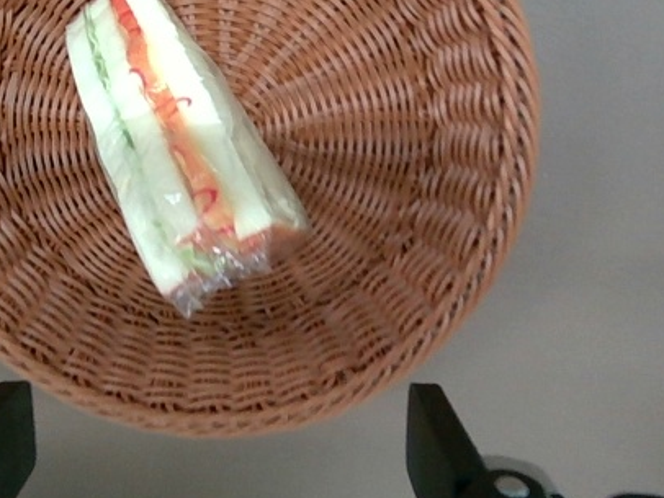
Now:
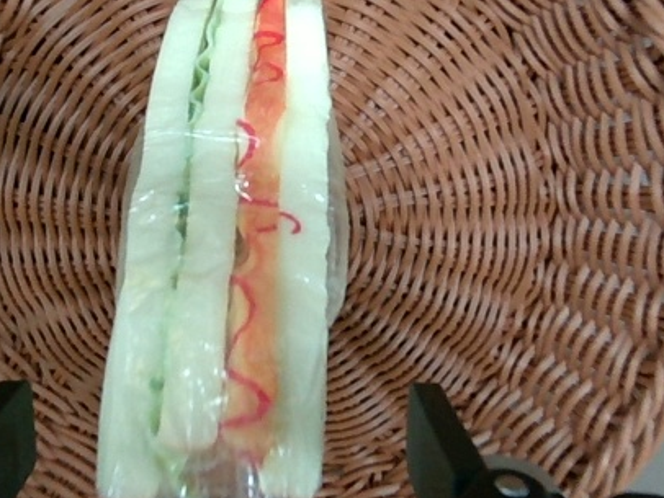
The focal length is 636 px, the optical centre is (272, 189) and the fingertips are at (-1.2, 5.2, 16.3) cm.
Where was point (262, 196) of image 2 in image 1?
[163, 99]
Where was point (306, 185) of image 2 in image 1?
[182, 76]
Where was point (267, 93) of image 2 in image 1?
[135, 44]
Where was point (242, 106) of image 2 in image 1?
[126, 60]
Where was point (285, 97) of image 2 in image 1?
[145, 39]
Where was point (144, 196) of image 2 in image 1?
[103, 142]
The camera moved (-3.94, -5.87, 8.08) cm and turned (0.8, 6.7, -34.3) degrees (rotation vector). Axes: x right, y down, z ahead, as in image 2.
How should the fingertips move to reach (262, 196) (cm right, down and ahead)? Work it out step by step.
Same point in image 1: (163, 99)
Lens distortion: small
Without the rotation = (163, 99) rotated by (-0.8, -6.7, 34.3) degrees = (159, 37)
Shift in y = 37 - 196 = -159 px
Pixels from centre = 37 - 189 = -152 px
Depth = (focal length * move down - pixels from centre * move ahead) / shift = (636 * (-5.87) - (-152) * 8.08) / (-159) = (-3733.32 - (-1228.16)) / (-159) = -2505.16 / (-159) = 15.8 cm
Right of the camera = (x - centre x) * depth / focal length = (262 - 272) * 15.8 / 636 = -0.2 cm
Down from the camera = (y - centre y) * depth / focal length = (196 - 189) * 15.8 / 636 = 0.2 cm
From the fingertips = (right, down, depth) - fingertips = (-0.2, 0.2, 15.8) - (-1.2, 5.2, 16.3) = (1.0, -5.0, -0.5) cm
Is that point where the fingertips would close? no
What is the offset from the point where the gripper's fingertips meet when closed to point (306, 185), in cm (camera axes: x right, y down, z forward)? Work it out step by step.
Same point in image 1: (182, 76)
Lens distortion: small
Without the rotation = (182, 76) rotated by (-0.8, -6.7, 34.3) degrees = (188, 30)
Shift in y = 30 - 185 = -155 px
Pixels from centre = 30 - 189 = -159 px
Depth = (focal length * move down - pixels from centre * move ahead) / shift = (636 * (-5.87) - (-159) * 8.08) / (-155) = (-3733.32 - (-1284.72)) / (-155) = -2448.6 / (-155) = 15.8 cm
Right of the camera = (x - centre x) * depth / focal length = (306 - 272) * 15.8 / 636 = 0.8 cm
Down from the camera = (y - centre y) * depth / focal length = (185 - 189) * 15.8 / 636 = -0.1 cm
From the fingertips = (right, down, depth) - fingertips = (0.8, -0.1, 15.8) - (-1.2, 5.2, 16.3) = (2.0, -5.3, -0.5) cm
Is that point where the fingertips would close? no
